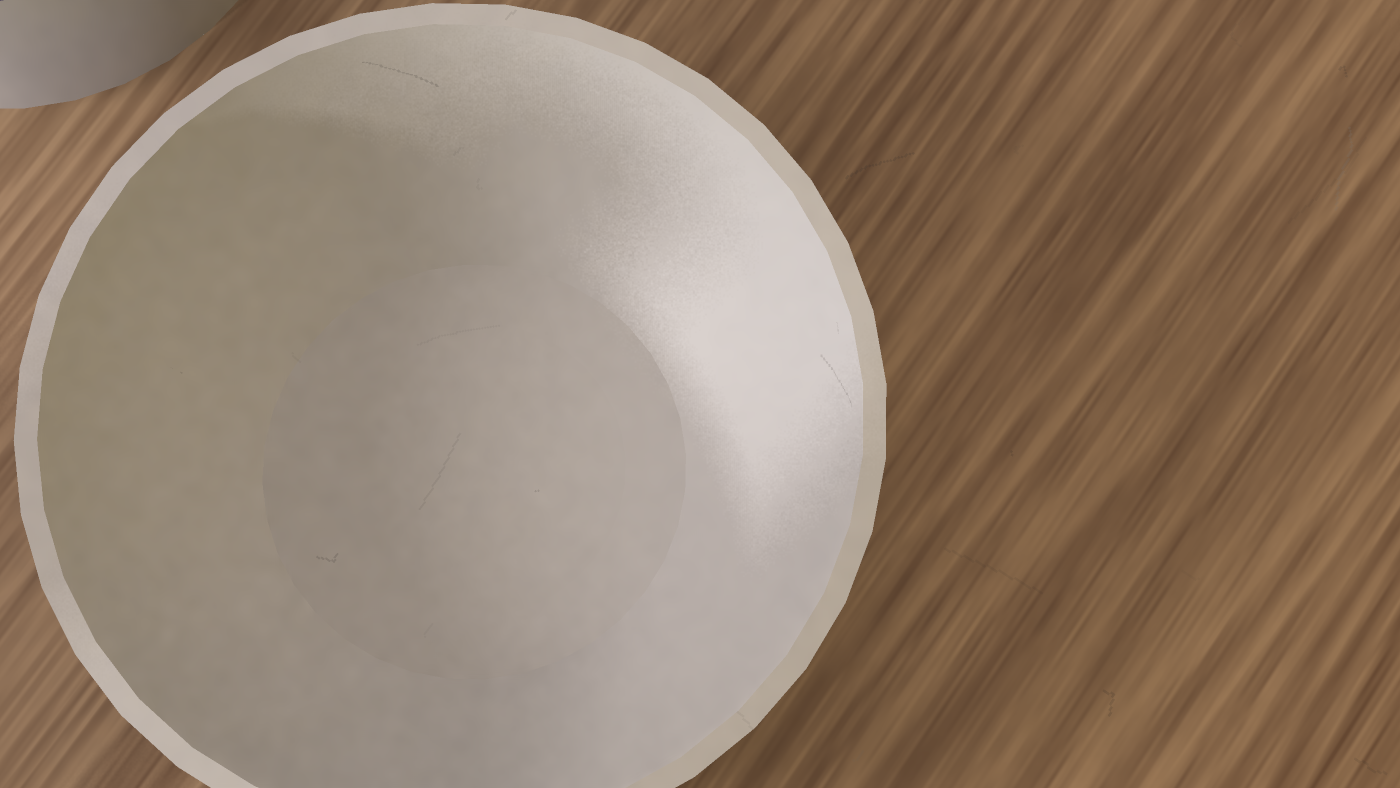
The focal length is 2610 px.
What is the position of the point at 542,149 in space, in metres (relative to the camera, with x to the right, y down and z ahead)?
(-0.022, -0.035, 0.370)

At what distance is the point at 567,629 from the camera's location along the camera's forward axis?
36.7cm

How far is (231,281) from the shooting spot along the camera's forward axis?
36.8cm

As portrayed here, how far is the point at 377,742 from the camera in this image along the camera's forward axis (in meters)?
0.354

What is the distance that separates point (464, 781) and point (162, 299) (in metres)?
0.079

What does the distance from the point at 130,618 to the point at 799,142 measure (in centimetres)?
12.0

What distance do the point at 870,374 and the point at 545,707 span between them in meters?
0.067

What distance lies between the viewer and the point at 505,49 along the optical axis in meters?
0.355

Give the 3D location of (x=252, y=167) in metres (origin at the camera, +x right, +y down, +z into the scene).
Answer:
(-0.062, -0.031, 0.362)

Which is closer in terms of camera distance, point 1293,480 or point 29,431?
point 29,431

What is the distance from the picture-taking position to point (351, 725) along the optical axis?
0.355 metres

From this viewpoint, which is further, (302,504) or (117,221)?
(302,504)

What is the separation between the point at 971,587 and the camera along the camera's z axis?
14.67 inches

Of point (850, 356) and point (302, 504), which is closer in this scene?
point (850, 356)

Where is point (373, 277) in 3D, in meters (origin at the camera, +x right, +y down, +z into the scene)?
(-0.047, -0.017, 0.377)

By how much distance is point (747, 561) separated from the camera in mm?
359

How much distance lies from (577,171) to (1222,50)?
100 millimetres

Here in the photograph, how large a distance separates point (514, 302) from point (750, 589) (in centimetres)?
5.7

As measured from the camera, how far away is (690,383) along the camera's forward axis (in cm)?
37.3

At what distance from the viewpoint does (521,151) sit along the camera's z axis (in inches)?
14.59

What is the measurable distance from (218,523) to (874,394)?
0.096 metres
